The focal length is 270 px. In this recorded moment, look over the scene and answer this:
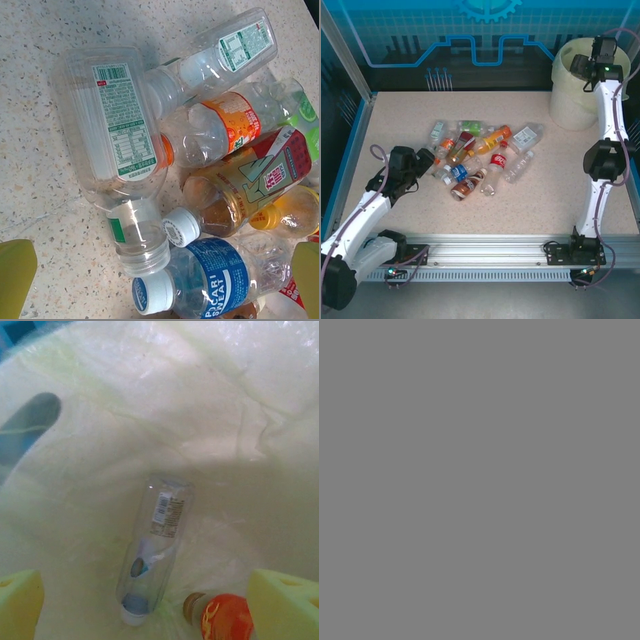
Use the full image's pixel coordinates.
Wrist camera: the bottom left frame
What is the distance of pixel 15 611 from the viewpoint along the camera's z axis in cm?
7.1

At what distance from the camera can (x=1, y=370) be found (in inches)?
5.53

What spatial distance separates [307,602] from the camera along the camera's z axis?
0.069 metres

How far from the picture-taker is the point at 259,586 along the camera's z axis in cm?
8.7

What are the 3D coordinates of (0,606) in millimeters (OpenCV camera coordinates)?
(-40, 31, 63)

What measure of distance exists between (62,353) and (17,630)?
0.480ft

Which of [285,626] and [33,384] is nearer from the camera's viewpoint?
[285,626]

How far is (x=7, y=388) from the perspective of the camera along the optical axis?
5.72 inches

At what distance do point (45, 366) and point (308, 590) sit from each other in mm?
166

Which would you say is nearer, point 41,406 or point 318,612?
point 318,612

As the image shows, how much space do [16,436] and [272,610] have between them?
155 millimetres

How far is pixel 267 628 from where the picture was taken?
0.272ft

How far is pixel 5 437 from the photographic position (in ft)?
0.494

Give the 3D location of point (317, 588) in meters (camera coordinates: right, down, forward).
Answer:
(0.044, 0.030, 0.077)

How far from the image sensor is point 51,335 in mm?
150

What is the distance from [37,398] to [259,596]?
0.154m
